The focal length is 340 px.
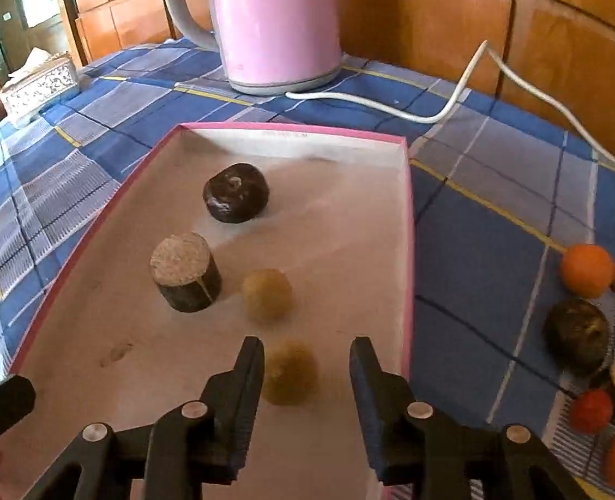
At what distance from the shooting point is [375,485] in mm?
110

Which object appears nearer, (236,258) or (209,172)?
(236,258)

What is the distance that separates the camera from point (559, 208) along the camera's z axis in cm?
22.0

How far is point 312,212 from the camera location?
213mm

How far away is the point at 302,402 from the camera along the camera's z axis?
0.451ft

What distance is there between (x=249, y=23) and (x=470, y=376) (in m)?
0.359

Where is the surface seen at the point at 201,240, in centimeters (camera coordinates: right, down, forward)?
(-5.5, -0.5, 16.7)

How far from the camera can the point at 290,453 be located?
12.3cm

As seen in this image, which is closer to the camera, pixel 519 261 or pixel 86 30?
pixel 519 261

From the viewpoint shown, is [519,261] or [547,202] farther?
[547,202]

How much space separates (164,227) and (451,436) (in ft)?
0.673

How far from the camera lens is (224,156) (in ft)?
0.850

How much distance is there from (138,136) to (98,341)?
24.8cm

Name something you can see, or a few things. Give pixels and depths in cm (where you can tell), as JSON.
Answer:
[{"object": "small tan round fruit", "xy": [290, 373], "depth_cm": 12.7}, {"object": "small red fruit", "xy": [592, 411]}, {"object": "long pink-rimmed tray", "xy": [409, 226], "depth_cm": 16.9}, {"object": "dark round fruit", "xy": [236, 193], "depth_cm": 19.7}]

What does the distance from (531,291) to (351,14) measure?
1.439ft

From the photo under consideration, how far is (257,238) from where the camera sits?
20.1cm

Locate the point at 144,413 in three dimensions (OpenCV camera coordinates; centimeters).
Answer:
(-7.8, 7.8, 13.3)

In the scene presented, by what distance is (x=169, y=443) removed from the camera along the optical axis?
5.9 cm
